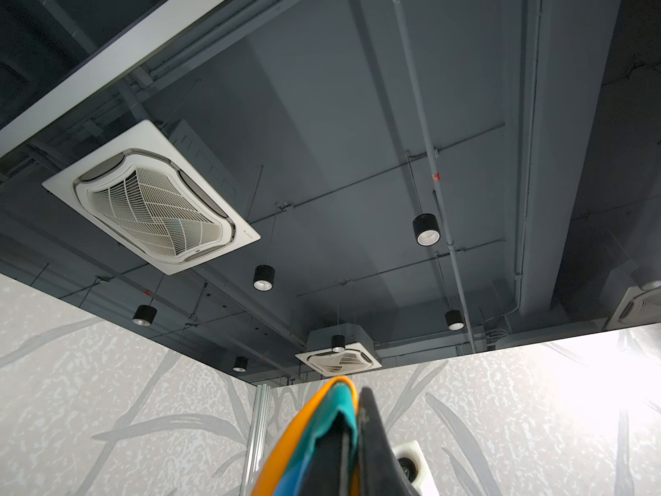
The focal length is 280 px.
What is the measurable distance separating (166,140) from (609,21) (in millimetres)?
2373

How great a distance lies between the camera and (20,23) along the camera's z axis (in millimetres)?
1882

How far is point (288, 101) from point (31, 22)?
163.4cm

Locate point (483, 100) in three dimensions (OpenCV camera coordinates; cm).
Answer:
(122.0, -109.6, 214.0)

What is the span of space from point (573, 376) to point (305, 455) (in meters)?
0.73

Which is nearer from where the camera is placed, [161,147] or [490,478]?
[490,478]

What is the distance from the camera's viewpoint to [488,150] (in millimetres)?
2425

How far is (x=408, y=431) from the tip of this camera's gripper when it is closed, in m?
0.67

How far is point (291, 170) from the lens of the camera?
8.760ft

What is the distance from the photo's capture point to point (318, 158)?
257.3 centimetres

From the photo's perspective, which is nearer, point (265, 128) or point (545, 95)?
point (545, 95)

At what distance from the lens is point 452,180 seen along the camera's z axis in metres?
2.66

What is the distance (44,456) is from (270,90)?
2.26m

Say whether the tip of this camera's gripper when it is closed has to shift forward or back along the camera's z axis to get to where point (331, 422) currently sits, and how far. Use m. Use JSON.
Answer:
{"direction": "back", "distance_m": 0.018}

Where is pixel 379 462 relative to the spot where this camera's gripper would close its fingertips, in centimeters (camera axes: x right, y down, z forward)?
(0.6, -0.6, -3.2)

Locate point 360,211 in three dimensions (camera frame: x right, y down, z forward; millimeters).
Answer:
(330, -366, 2968)

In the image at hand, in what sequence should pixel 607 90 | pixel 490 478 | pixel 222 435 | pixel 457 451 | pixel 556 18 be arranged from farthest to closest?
pixel 607 90 > pixel 556 18 > pixel 222 435 > pixel 457 451 > pixel 490 478

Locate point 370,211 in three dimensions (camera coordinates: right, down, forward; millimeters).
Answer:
(441, -366, 2962)

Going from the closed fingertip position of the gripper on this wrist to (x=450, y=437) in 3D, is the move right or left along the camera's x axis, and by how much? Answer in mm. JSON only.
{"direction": "right", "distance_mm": 259}

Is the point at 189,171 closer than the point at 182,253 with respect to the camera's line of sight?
Yes

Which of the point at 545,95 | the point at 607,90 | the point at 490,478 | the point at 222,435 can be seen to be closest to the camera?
the point at 490,478

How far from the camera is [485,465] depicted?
54.4 cm

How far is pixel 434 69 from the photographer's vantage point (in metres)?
2.01

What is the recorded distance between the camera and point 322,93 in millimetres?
2183

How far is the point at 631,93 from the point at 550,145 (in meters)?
0.99

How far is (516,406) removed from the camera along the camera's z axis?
0.57m

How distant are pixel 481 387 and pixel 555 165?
6.740 ft
